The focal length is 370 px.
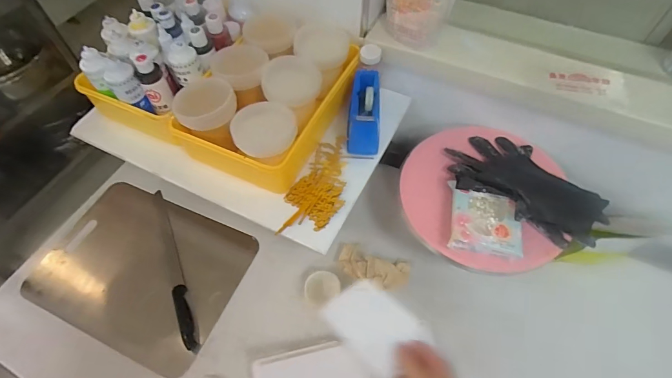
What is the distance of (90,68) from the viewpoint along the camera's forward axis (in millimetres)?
635

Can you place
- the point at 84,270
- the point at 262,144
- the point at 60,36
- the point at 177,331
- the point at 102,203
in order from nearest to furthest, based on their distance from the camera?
the point at 262,144, the point at 177,331, the point at 84,270, the point at 102,203, the point at 60,36

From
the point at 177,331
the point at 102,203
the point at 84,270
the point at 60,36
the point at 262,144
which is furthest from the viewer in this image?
the point at 60,36

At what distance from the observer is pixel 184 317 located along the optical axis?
680 millimetres

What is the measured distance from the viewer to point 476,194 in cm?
62.6

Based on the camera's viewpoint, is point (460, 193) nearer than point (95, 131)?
Yes

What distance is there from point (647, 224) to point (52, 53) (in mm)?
1911

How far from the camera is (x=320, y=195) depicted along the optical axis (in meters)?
0.648

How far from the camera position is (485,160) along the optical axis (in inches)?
26.84

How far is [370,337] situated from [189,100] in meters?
0.482

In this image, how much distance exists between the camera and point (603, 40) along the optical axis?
68.7 cm

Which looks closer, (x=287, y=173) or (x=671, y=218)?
(x=287, y=173)

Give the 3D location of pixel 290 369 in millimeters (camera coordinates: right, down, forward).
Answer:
(-70, 281, 567)

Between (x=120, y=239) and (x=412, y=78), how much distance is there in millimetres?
692

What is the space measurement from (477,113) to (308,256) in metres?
0.449

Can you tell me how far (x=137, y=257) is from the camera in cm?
75.7

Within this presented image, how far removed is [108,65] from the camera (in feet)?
2.036

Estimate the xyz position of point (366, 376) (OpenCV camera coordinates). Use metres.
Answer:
(0.045, 0.272, 0.532)

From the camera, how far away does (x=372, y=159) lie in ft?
2.251

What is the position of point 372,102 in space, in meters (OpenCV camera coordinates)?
(0.064, -0.151, 0.665)

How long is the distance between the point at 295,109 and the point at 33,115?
148.2 cm

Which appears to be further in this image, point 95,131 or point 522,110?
point 522,110

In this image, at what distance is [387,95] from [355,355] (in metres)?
0.477
